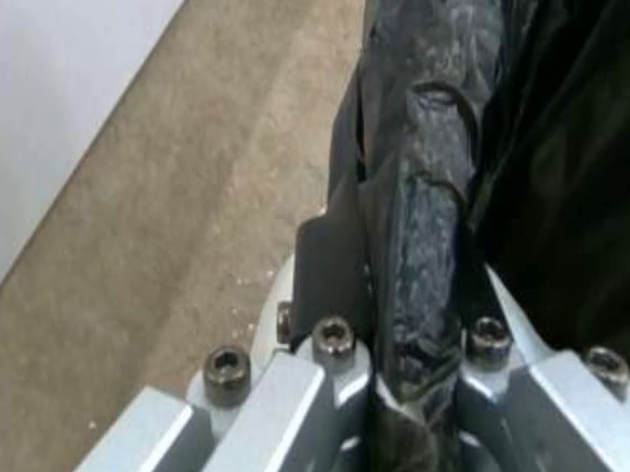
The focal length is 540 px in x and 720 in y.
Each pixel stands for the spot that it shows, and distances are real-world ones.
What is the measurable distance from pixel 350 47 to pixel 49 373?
451mm

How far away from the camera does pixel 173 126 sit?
23.22 inches

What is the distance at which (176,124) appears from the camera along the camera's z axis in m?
0.592

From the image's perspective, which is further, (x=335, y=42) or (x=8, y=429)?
(x=335, y=42)

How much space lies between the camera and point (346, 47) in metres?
0.698

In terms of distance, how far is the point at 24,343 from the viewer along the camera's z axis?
0.473 metres

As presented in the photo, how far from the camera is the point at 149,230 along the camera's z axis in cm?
53.7

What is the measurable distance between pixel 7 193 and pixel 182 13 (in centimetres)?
28.9

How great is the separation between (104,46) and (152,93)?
10.0 cm

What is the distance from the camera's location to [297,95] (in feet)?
2.140

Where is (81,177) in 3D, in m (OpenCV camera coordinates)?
(-0.235, -0.044, 0.543)

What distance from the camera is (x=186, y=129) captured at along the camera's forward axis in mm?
592

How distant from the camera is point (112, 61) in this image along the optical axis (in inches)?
20.76

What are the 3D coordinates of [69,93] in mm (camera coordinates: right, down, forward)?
(-218, -95, 476)

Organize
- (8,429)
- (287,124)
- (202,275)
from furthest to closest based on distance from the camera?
(287,124) → (202,275) → (8,429)

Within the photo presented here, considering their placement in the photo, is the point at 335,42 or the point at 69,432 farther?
the point at 335,42

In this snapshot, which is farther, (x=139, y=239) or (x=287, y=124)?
(x=287, y=124)

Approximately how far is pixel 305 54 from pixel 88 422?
1.337 feet

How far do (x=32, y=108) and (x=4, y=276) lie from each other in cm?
12.7

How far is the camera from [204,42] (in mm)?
646

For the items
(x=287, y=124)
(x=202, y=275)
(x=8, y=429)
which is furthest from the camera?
(x=287, y=124)

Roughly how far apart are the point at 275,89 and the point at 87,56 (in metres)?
0.232

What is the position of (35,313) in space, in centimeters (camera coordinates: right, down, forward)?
(-24.9, 5.2, 48.5)
